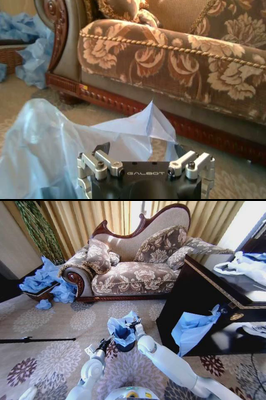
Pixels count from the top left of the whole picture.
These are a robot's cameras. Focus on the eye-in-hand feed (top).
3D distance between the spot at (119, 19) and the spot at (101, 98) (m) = 0.37
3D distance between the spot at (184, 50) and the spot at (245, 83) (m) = 0.26
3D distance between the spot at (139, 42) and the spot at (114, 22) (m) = 0.16
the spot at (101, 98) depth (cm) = 84
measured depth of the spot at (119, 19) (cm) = 78
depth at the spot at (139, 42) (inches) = 25
